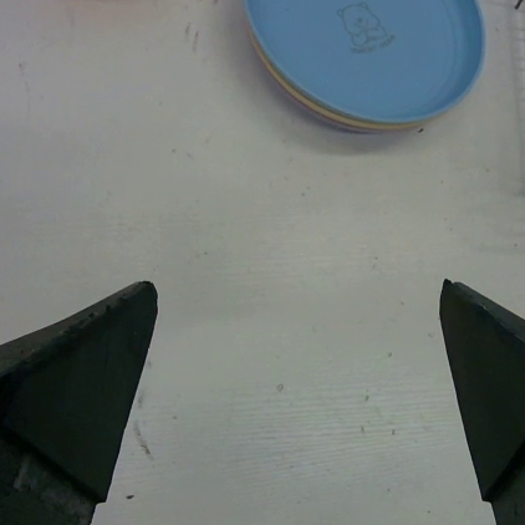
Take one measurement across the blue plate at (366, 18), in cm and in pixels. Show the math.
Real span ≈ 18.9 cm
Edges: (251, 27), (483, 27)
Apparent span = 483 − 251 = 232 px
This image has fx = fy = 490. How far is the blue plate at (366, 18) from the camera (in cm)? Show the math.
Distance from the camera = focal length × real span ÷ apparent span = 490 × 18.9 ÷ 232 = 39.9 cm
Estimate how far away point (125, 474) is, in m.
0.314
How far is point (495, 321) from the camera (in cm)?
10.6
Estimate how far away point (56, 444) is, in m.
0.093
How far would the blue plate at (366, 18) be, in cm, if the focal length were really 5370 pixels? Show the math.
Distance from the camera = focal length × real span ÷ apparent span = 5370 × 18.9 ÷ 232 = 437.5 cm
